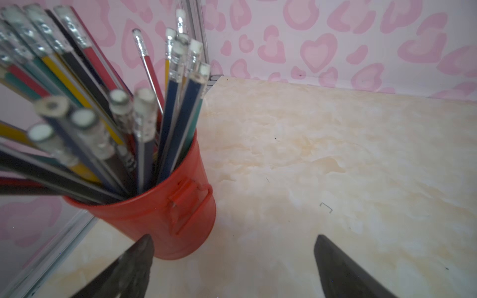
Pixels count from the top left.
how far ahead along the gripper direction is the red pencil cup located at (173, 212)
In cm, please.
2.1

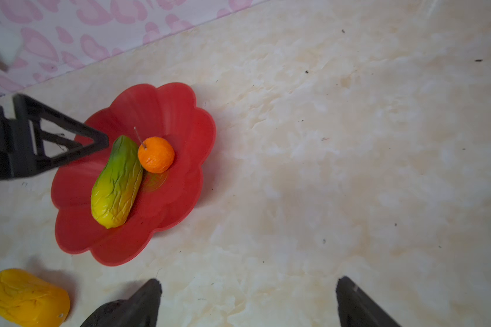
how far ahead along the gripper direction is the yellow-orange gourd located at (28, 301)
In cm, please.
9.2

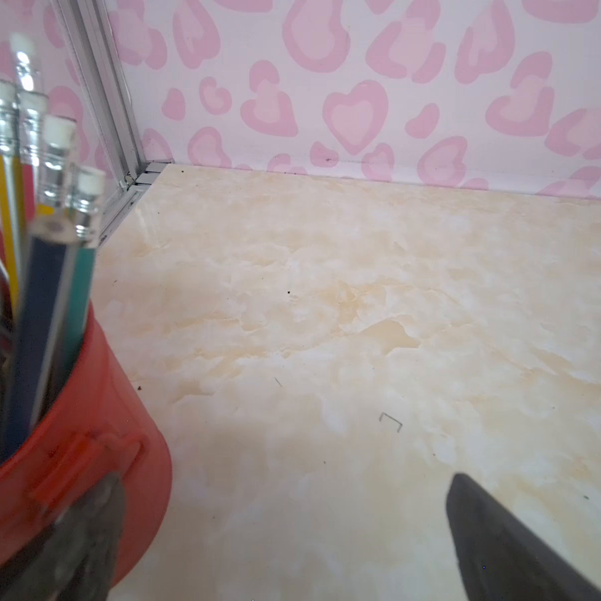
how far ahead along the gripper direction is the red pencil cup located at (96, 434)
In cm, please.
1.8

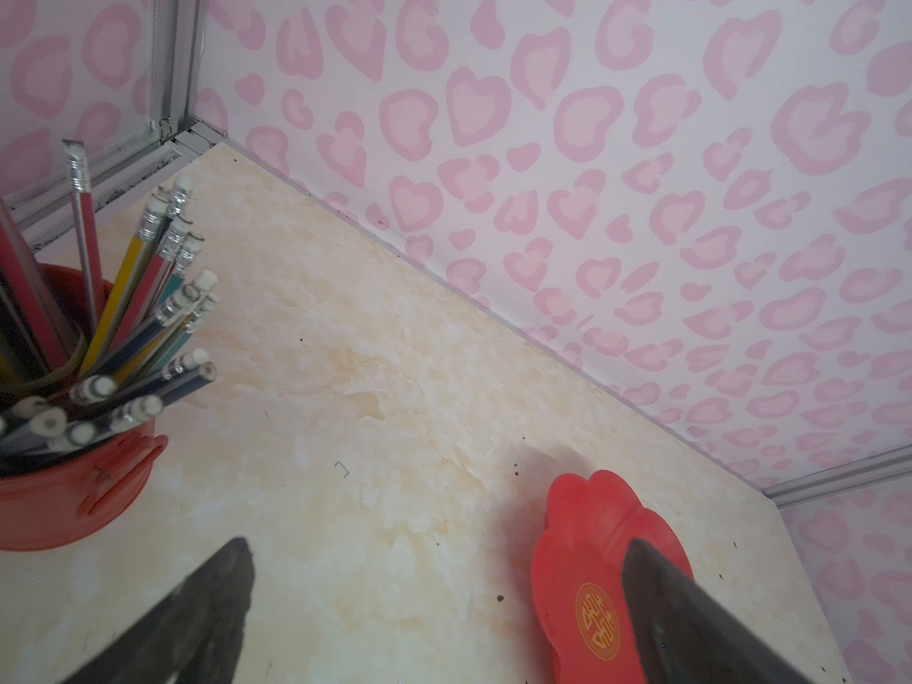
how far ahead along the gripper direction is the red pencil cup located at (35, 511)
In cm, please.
5.8

